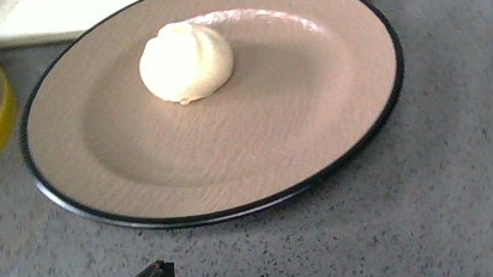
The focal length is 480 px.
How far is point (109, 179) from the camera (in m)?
0.245
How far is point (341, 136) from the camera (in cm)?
24.5
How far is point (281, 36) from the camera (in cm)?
33.4
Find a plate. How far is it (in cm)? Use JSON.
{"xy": [121, 156], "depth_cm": 27.3}
